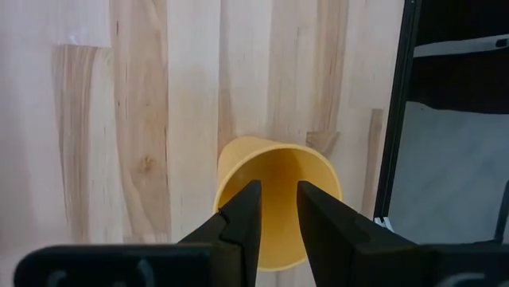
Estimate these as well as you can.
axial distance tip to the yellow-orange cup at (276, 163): 0.128 m
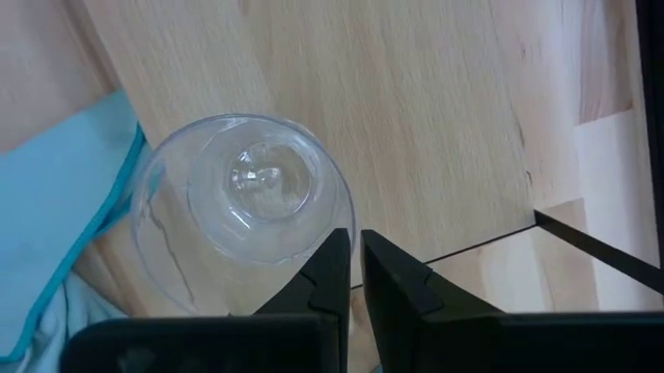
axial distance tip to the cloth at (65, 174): 0.105 m
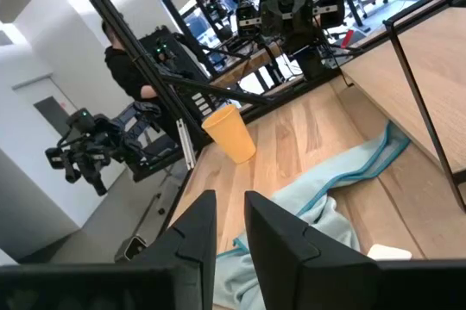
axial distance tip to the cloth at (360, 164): 0.224 m
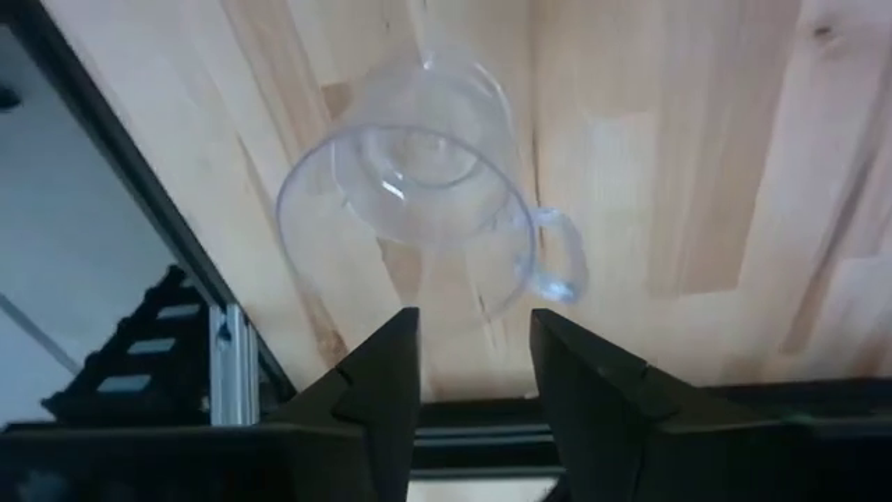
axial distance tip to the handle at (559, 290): 0.115 m
